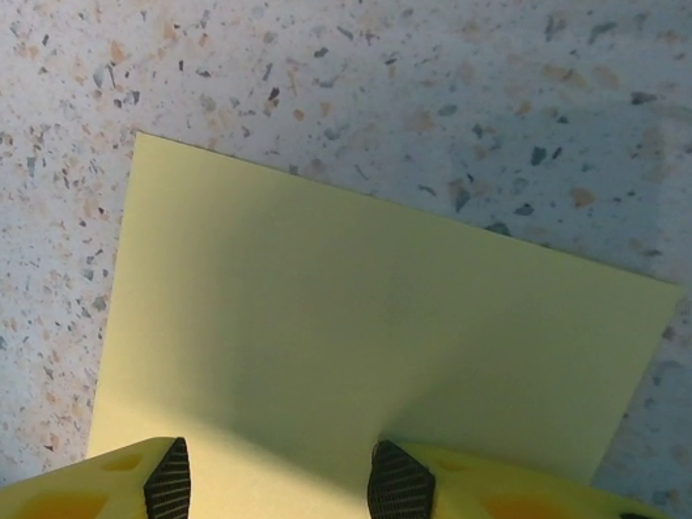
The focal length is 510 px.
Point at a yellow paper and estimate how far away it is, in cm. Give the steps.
Pixel: (298, 320)
Edges: (105, 340), (588, 477)
Size in the image = √((588 - 105)² + (477 - 340)²) = 502 px
True size ≈ 9.6 cm
Distance from the camera = focal length · true size / size in the image = 510 · 9.6 / 502 = 9.8 cm
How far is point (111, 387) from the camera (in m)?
0.117
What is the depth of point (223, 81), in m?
0.093
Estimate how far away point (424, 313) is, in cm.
8.4
